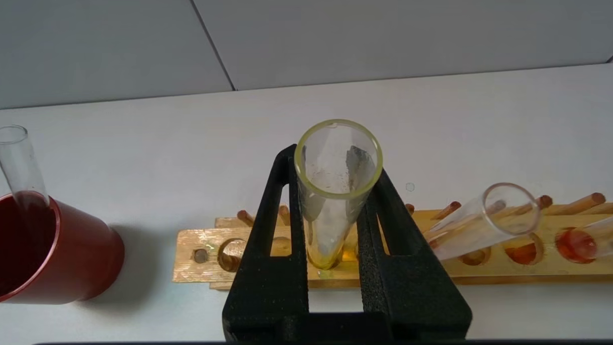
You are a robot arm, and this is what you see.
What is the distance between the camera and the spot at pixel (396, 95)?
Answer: 35.7 centimetres
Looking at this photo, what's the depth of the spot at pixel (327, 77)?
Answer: 36.0 centimetres
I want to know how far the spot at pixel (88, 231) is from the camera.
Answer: 25.0 centimetres
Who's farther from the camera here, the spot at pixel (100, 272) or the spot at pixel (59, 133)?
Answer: The spot at pixel (59, 133)
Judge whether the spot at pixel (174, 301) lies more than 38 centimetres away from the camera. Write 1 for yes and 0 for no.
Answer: 0
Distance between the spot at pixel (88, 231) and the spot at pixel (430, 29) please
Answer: 33.9 centimetres
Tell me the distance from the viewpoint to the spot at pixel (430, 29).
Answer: 29.6 centimetres
